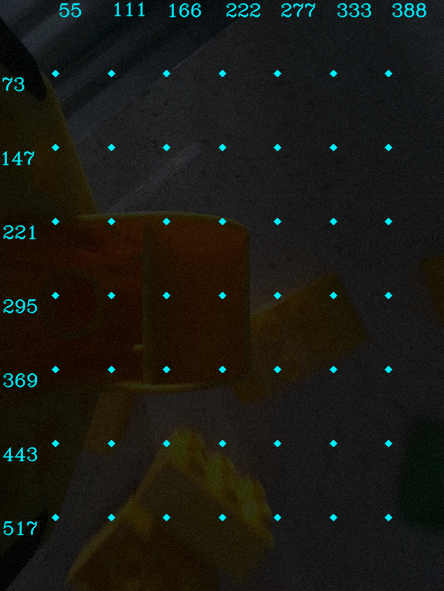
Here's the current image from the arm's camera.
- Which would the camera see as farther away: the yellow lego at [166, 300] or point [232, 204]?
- point [232, 204]
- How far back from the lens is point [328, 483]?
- 15.6 cm
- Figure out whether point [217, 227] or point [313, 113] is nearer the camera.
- point [217, 227]
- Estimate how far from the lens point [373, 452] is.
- 15.7 cm
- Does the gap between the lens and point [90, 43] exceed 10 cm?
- yes
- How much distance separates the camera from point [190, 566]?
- 13.5 cm
